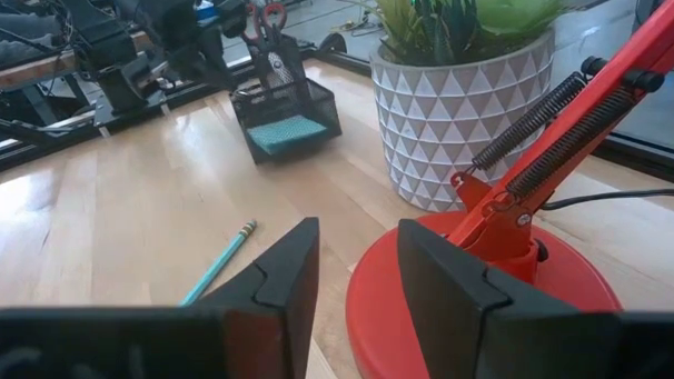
Query: Estimate the straight-line distance from the gripper tips to the teal pencil seen at (x=224, y=257). Reply in plain English.
Result: Distance from the fingertips to the teal pencil seen at (x=224, y=257): 0.216 metres.
Query: Along the gripper's pointing direction, how far is the fingertip plane from the organizer seen at (x=287, y=120)? Reply in plain English.
Result: To be level with the organizer seen at (x=287, y=120), the gripper must still advance 0.364 metres.
Query: Tell me whether the organizer seen at (x=287, y=120) is left or right of the end effector. Reply in plain English.
Result: To grasp the organizer seen at (x=287, y=120), the jaws have to slide left.
